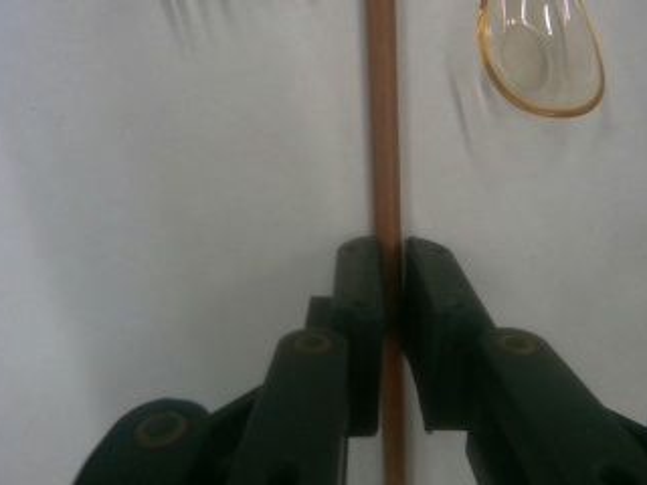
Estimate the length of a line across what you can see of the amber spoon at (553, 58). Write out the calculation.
Actual size: about 2.8 cm
Opposite edges: (484, 58), (599, 58)
Size in the image = 599 - 484 = 115 px
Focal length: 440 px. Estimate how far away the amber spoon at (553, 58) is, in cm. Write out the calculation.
Depth = focal length * actual size / size in the image = 440 * 2.8 / 115 = 10.7 cm
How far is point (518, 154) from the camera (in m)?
0.107
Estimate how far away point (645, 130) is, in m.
0.106
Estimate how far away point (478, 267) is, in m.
0.110
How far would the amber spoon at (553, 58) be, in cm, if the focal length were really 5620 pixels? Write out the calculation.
Depth = focal length * actual size / size in the image = 5620 * 2.8 / 115 = 136.8 cm
